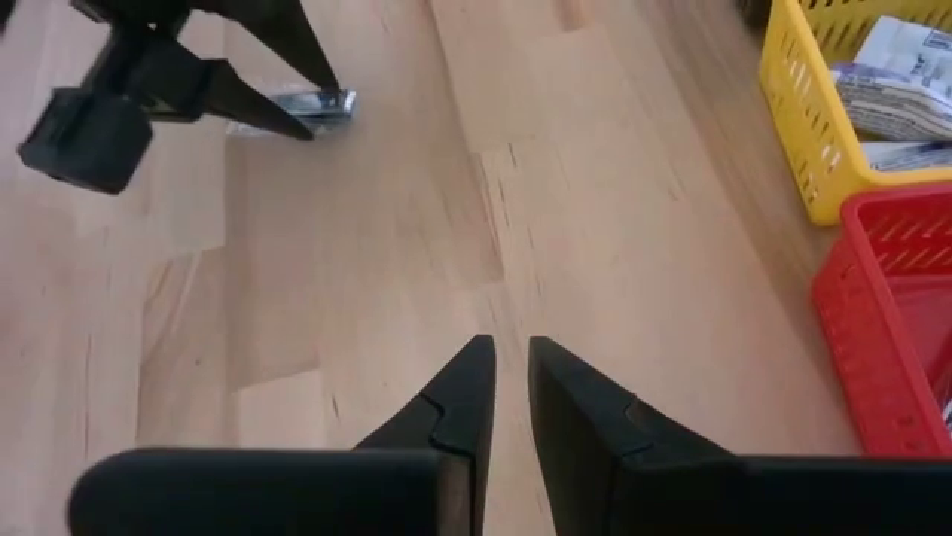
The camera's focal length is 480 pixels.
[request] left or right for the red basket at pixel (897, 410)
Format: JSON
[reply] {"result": "right"}
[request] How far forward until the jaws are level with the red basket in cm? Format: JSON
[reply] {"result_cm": 2.5}
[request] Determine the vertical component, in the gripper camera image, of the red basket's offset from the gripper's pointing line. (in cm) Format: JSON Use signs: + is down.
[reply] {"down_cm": 3.5}
